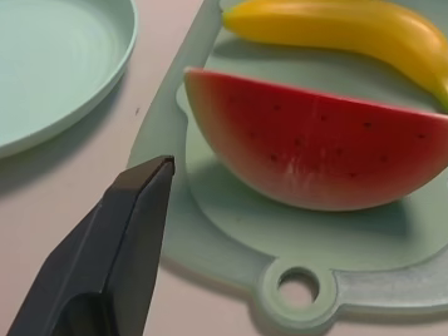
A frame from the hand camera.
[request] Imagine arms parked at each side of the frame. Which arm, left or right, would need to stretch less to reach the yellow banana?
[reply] Right
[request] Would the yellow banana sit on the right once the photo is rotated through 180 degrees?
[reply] No
